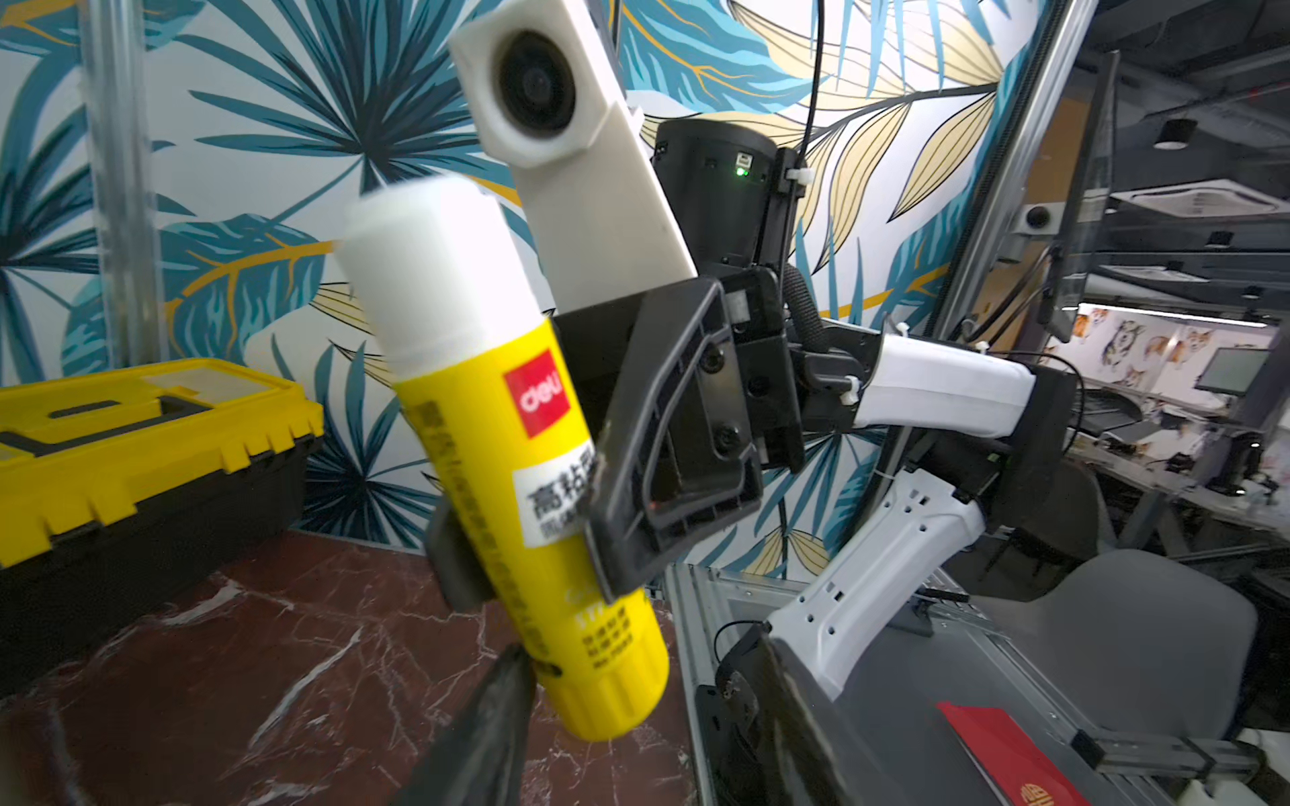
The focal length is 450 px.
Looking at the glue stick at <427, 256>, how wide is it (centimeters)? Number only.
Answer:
2.3
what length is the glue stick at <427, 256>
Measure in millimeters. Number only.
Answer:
89
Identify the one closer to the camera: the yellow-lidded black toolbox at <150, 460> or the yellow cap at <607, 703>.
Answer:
yellow cap
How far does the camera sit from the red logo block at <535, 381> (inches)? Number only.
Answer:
2.6
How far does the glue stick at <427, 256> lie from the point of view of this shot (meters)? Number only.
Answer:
0.057
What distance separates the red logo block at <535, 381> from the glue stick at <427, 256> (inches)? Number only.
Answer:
0.8
